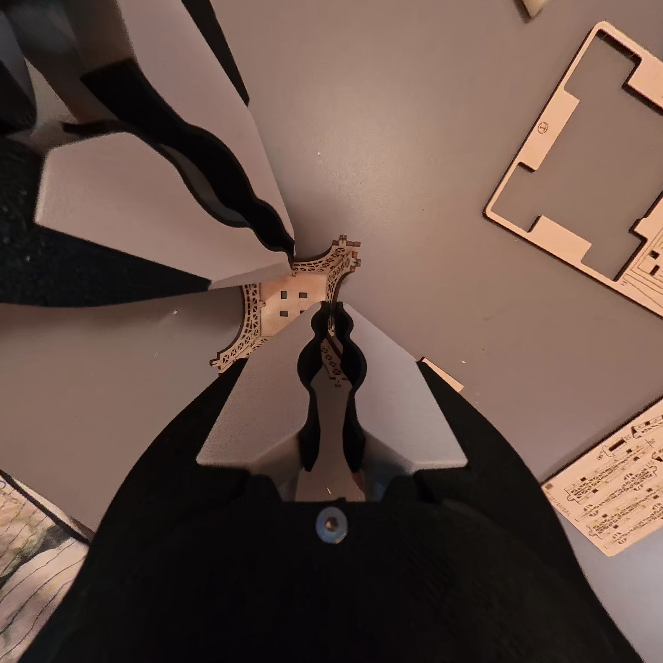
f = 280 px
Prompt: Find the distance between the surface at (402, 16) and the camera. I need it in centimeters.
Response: 13

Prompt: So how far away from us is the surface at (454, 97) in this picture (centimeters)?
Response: 13

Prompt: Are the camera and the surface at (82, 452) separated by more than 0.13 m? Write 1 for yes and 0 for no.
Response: 1

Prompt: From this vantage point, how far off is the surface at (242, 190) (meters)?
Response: 0.10

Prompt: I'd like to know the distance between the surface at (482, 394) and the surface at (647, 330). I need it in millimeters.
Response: 100

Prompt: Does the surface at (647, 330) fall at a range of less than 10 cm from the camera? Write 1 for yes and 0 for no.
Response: 0

